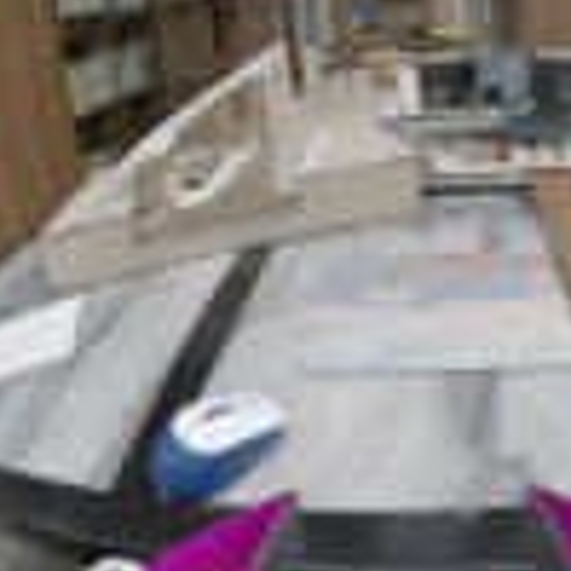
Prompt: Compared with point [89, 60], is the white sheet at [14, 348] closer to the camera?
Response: Yes

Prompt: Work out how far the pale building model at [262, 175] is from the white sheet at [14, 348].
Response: 392 mm

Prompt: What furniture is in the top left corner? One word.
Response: Bookshelf

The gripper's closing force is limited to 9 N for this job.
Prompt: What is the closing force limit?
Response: The closing force limit is 9 N.

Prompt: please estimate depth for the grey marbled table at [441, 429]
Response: 340 mm

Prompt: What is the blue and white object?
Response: A computer mouse

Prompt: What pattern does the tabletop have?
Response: It has grey and white marble-like veining, crossed by a dark band.

